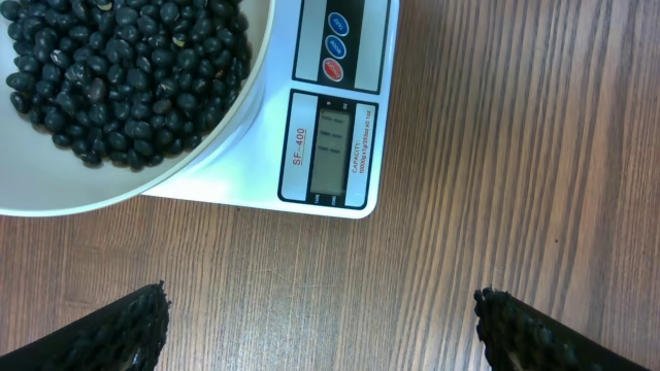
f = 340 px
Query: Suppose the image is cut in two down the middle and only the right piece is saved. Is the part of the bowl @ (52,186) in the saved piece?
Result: no
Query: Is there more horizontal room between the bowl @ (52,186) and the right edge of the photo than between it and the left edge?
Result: yes
